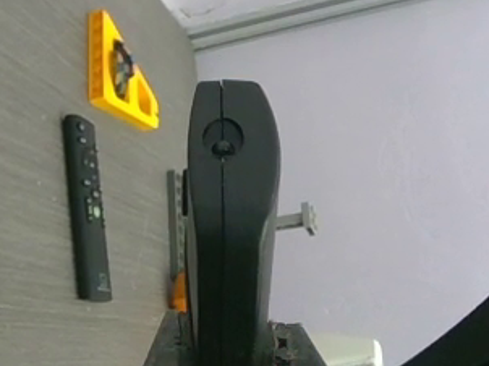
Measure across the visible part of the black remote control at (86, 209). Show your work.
Physical span ≈ 15.0 cm
Edge pixels: (77, 116), (95, 300)
Apparent span = √((95 − 77)² + (300 − 116)²) = 185 px
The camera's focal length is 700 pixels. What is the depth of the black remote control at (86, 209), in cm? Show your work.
Depth = focal length × physical span ÷ apparent span = 700 × 15.0 ÷ 185 = 56.8 cm
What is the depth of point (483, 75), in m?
0.93
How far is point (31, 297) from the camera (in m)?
0.48
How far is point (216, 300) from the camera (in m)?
0.10
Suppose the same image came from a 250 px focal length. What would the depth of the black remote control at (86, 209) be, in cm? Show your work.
Depth = focal length × physical span ÷ apparent span = 250 × 15.0 ÷ 185 = 20.3 cm
